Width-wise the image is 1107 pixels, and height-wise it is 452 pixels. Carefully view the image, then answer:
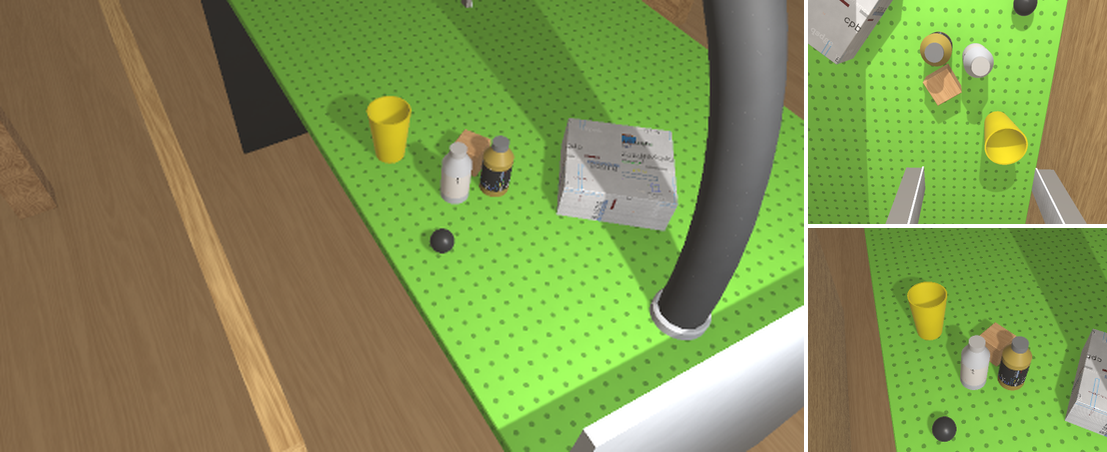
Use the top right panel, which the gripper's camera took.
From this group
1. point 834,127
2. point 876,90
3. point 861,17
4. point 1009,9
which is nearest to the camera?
point 861,17

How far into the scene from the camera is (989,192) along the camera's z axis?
606 millimetres

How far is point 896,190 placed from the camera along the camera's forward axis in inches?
23.71

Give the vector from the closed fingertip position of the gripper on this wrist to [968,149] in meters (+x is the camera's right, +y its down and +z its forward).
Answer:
(0.016, 0.058, 0.440)

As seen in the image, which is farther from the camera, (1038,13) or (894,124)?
(894,124)

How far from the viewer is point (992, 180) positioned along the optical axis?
1.940ft

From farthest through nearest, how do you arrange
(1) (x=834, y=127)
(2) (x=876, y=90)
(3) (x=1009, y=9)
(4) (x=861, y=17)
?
(1) (x=834, y=127) > (2) (x=876, y=90) > (3) (x=1009, y=9) > (4) (x=861, y=17)

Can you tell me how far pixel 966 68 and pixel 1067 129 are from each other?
723 millimetres

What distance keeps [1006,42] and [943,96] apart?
0.554ft

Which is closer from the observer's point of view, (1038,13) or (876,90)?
(1038,13)

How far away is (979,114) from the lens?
52.2 cm

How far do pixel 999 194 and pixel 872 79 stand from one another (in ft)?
1.418

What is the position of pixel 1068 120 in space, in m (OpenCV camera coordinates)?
(0.461, 0.033, 0.945)

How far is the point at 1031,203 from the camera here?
1354 millimetres

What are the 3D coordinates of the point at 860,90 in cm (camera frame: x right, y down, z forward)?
(-21.3, -4.7, 50.0)

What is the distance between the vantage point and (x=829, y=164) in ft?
1.871

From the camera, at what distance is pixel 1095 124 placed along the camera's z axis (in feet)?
2.498

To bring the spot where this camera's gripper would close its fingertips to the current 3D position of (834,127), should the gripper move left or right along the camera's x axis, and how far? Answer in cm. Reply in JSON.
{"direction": "left", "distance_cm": 29.9}

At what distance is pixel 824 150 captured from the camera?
0.555 m

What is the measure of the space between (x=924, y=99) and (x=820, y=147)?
0.288 metres

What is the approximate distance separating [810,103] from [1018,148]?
1.523 feet

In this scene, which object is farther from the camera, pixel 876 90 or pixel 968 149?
pixel 968 149

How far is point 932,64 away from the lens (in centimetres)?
39.6

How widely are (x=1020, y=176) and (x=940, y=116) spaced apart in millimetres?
265

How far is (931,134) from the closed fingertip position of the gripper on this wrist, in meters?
0.430

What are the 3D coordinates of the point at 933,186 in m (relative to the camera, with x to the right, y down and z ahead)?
(-0.064, 0.196, 0.598)

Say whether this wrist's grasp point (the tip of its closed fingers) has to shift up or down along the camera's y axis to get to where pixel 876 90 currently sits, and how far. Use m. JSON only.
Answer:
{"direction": "up", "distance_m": 0.081}
